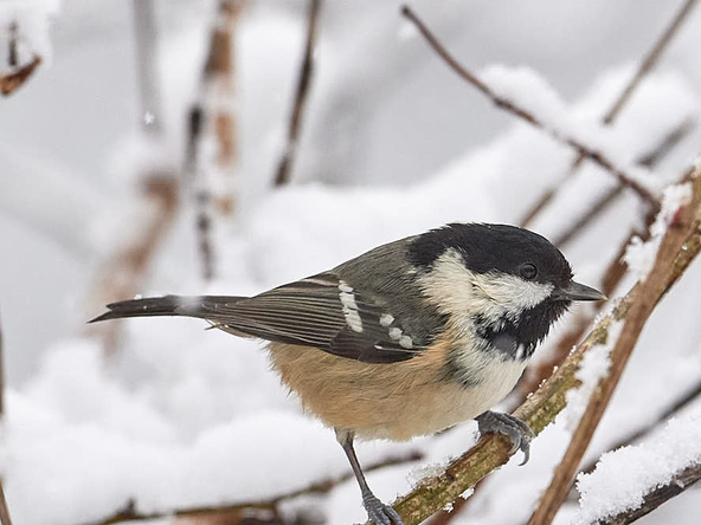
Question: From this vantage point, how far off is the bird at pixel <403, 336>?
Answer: 0.336 metres

